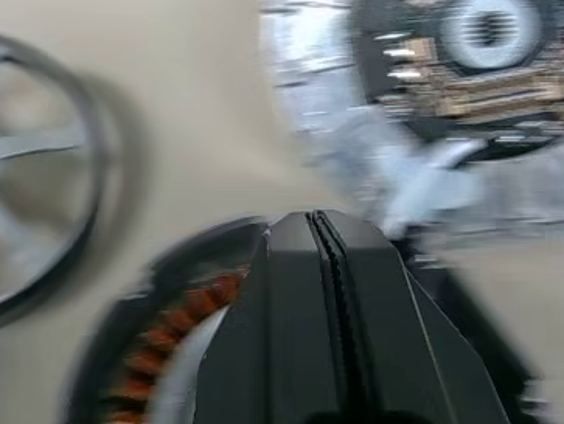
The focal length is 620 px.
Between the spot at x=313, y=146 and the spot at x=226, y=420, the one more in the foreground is the spot at x=226, y=420.
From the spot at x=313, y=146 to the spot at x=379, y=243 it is 6.1 cm.
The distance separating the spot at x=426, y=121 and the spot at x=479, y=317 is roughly 4.2 cm.
